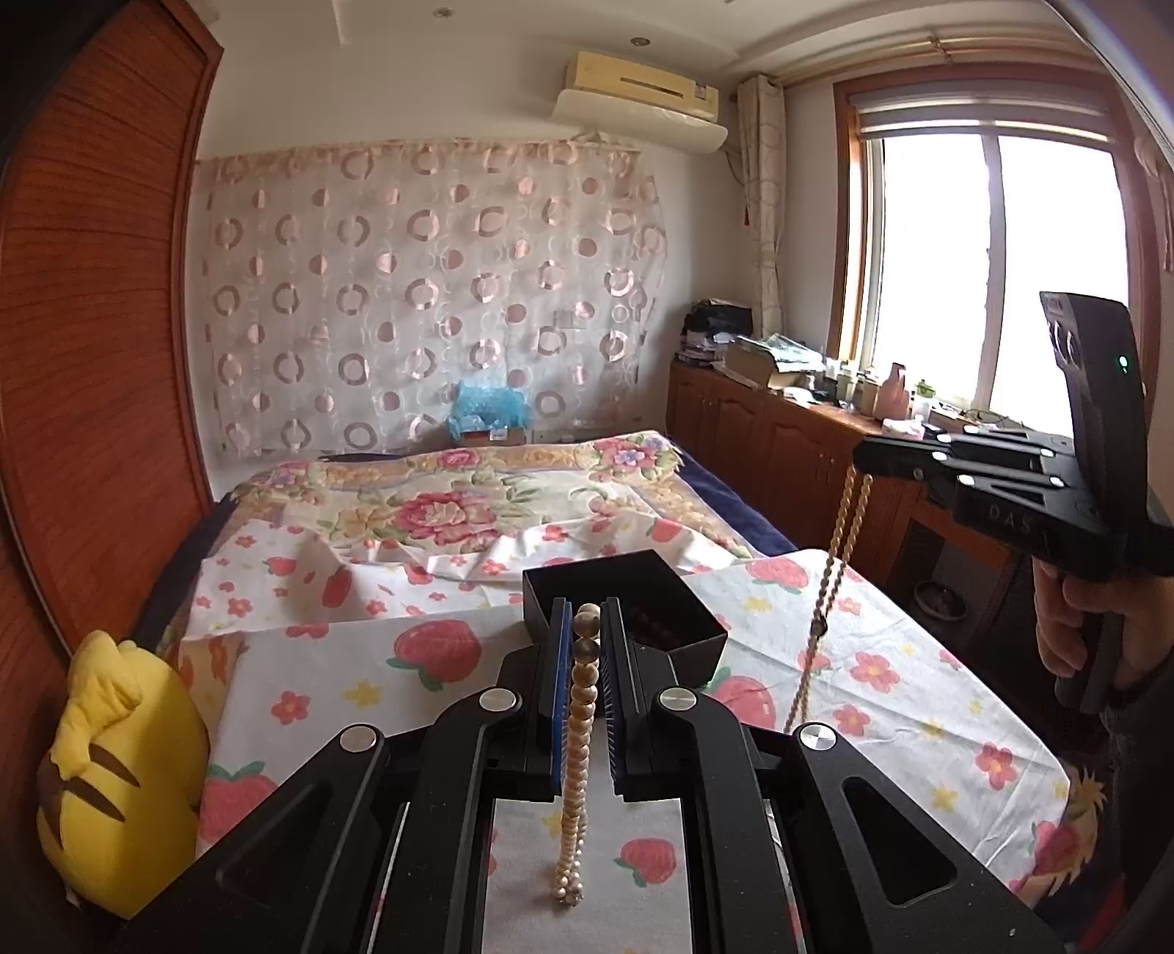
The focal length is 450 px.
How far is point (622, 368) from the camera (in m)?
2.243
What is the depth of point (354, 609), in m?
0.649
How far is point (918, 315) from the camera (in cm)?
146.5
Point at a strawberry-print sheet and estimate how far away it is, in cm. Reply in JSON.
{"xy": [907, 704], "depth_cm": 30.4}
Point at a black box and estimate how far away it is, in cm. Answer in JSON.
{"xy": [662, 610], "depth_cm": 40.4}
